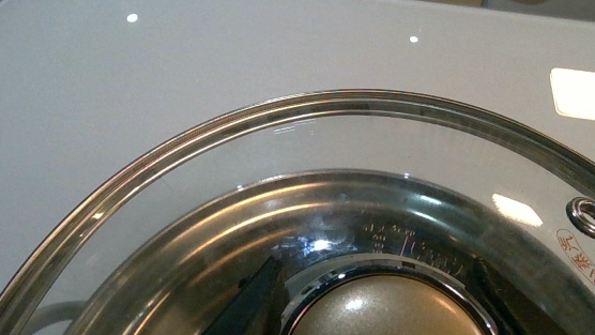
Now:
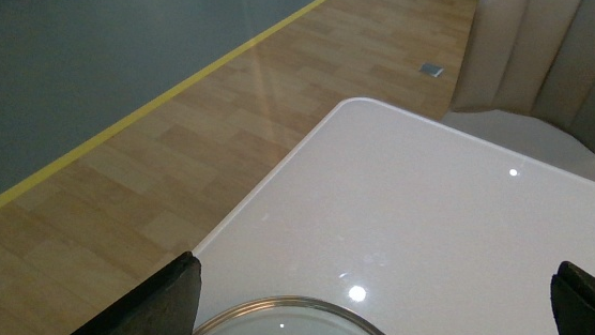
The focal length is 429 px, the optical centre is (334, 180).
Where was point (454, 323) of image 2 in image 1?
[116, 162]
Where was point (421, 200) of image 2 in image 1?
[110, 54]
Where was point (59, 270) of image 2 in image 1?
out of view
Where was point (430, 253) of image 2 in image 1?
[109, 103]
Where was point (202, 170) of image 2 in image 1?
hidden
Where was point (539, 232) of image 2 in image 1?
[239, 53]
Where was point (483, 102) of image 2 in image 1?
out of view
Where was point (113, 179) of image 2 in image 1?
out of view
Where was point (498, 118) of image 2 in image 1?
out of view
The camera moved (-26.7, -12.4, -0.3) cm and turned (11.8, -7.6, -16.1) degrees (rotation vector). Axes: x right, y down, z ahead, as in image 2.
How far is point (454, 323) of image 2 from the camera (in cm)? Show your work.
In image 1: (116, 162)
Lens distortion: small
Corrected for the turn = (116, 162) rotated by (-11.8, 7.6, 16.1) degrees = (184, 199)
Parallax in x = 184 - 454 = -270 px
Pixels from centre = 184 - 334 = -150 px
Depth = (focal length * move right - pixels from centre * move ahead) / parallax = (429 * (-26.7) - (-150) * (-0.3)) / (-270) = (-11454.3 - 45) / (-270) = -11499.3 / (-270) = 42.6 cm
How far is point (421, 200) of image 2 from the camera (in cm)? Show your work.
In image 1: (110, 54)
Lens distortion: small
Corrected for the turn = (110, 54) rotated by (-11.8, 7.6, 16.1) degrees = (213, 105)
Parallax in x = 213 - 421 = -208 px
Pixels from centre = 213 - 334 = -121 px
Depth = (focal length * move right - pixels from centre * move ahead) / parallax = (429 * (-26.7) - (-121) * (-0.3)) / (-208) = (-11454.3 - 36.3) / (-208) = -11490.6 / (-208) = 55.2 cm
